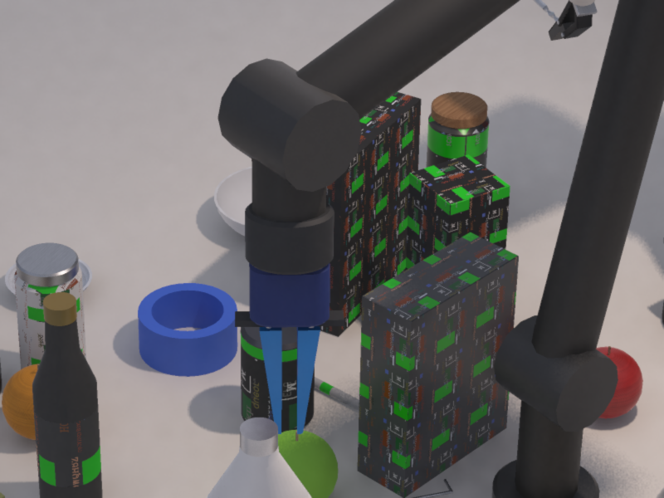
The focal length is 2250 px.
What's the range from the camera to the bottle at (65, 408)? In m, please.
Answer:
The camera is 2.07 meters from the bottle at (65, 408).
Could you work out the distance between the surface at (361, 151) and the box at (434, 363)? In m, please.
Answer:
Best guess: 0.30 meters.
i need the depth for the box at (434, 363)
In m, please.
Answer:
Around 2.12 meters.
